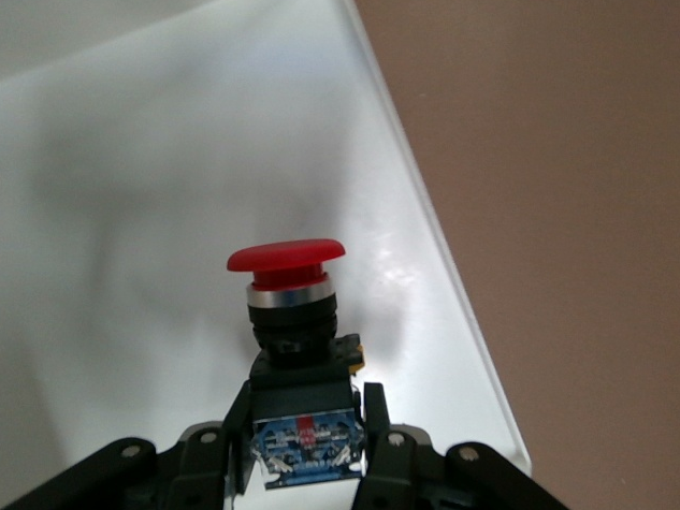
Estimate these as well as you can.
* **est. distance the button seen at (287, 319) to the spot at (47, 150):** 0.15 meters
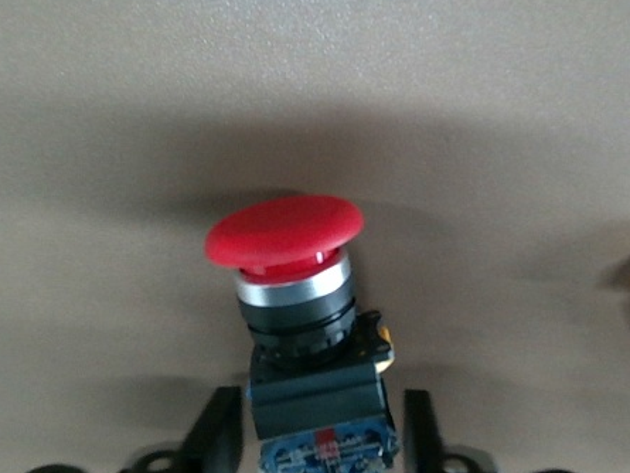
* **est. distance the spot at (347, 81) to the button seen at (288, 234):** 0.05 meters
